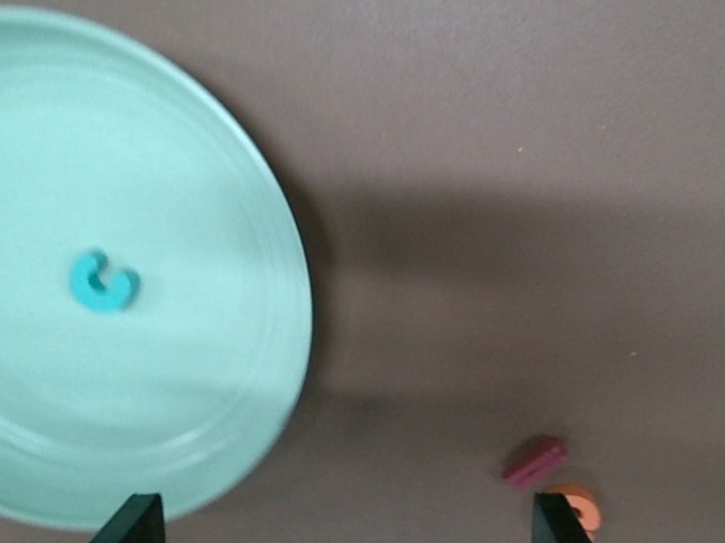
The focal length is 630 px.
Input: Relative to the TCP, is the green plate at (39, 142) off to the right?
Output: No.
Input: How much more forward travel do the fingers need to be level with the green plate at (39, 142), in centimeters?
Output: Close to 7.5 centimeters.
